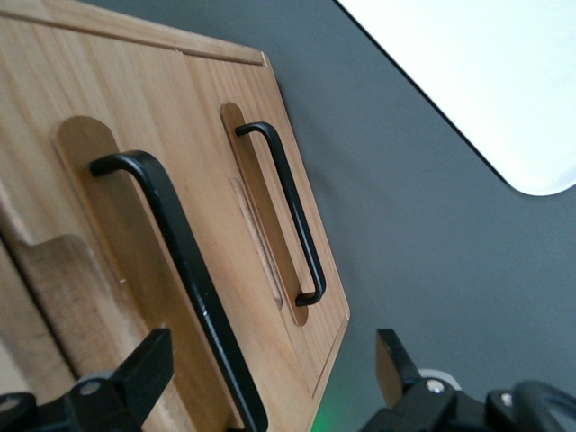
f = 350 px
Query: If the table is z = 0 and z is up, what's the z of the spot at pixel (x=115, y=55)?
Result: Its height is 23.3 centimetres.
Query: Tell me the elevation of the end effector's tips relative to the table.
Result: The tips are 27.4 centimetres up.
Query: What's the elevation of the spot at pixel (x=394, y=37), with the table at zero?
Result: It's 0.0 centimetres up.
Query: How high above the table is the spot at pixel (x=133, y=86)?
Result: It's 22.8 centimetres up.
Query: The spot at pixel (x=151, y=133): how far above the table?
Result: It's 22.9 centimetres up.
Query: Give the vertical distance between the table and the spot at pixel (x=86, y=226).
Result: Its height is 29.1 centimetres.
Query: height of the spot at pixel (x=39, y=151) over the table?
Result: It's 29.5 centimetres up.
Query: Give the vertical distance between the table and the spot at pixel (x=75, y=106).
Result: Its height is 27.1 centimetres.
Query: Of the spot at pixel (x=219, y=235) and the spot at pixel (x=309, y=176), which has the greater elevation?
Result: The spot at pixel (x=219, y=235) is higher.
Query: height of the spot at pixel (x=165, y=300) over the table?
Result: Its height is 27.0 centimetres.
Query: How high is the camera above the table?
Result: The camera is at 38.9 centimetres.
